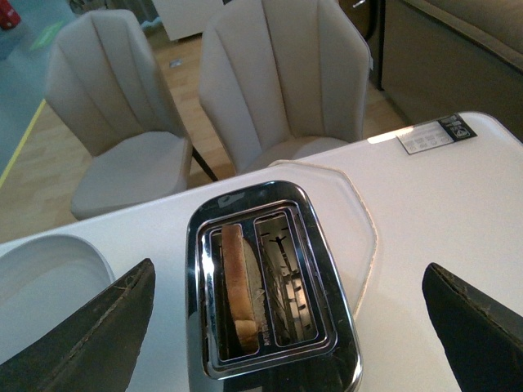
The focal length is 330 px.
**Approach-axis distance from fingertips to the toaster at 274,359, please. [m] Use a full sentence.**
Along the tool axis, the toaster at 274,359 sits beyond the tool tip by 0.095 m.

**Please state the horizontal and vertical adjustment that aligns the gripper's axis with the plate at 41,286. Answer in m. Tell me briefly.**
You'd move 0.224 m left and 0.161 m down.

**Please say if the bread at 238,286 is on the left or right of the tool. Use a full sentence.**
To center on the bread at 238,286, the arm must translate left.

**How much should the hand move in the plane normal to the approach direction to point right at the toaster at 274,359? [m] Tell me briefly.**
You'd move 0.003 m right and 0.187 m down.

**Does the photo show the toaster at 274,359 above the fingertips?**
No.

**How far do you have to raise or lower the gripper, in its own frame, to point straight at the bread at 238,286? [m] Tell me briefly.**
The gripper should go 0.149 m down.

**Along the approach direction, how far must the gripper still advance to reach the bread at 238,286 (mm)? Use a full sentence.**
The forward distance from the fingertips along the gripper's pointing direction to the bread at 238,286 is 143 mm.

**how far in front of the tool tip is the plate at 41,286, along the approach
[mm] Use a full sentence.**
The plate at 41,286 lies ahead of the gripper tips, along the gripper axis, by 154 mm.

